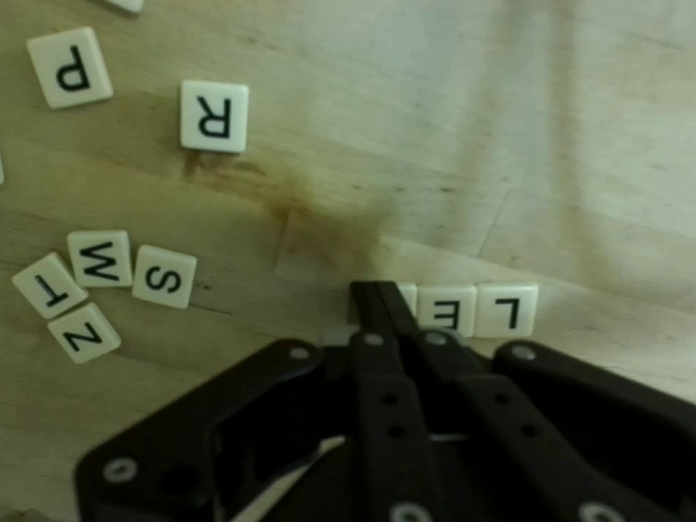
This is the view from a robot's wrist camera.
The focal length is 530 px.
gripper opening for the W-or-M tile located at [99, 258] - 20 millimetres
camera-to-N-or-Z tile located at [85, 333] distance - 185 millimetres
sensor-to-worktop distance - 152 millimetres
